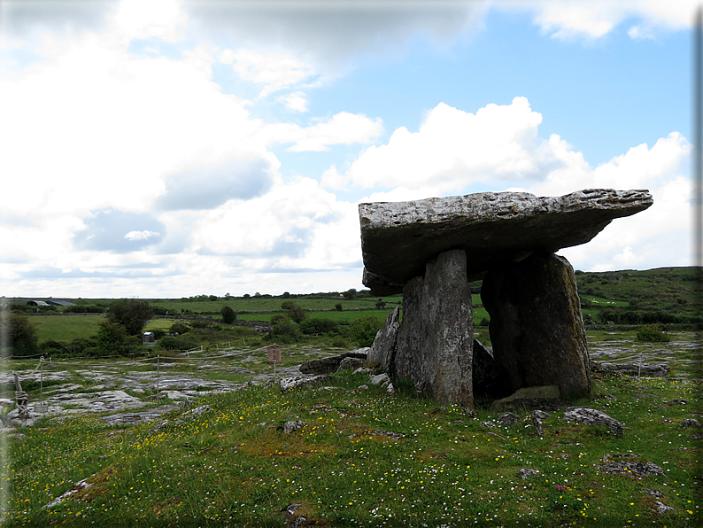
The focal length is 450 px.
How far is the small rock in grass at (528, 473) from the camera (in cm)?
739.1
